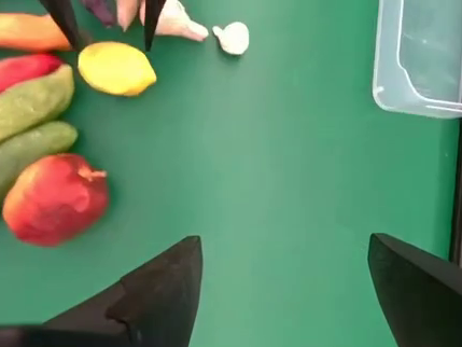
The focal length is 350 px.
### Which edge of the image, left or right, should be trimmed inward to remove the lemon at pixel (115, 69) while keeping the garlic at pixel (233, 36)?
A. right
B. left
B.

### For someone facing the lens head-on, which arm, left or right, could reach the lemon without crossing their body?
A. right
B. left
A.

